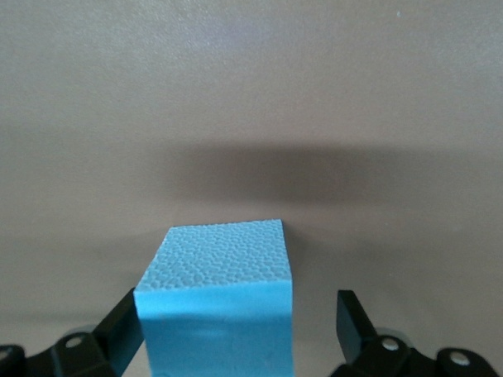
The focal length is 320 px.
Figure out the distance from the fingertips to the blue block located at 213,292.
Measured at the fingertips, my distance to the blue block located at 213,292 is 5.6cm.
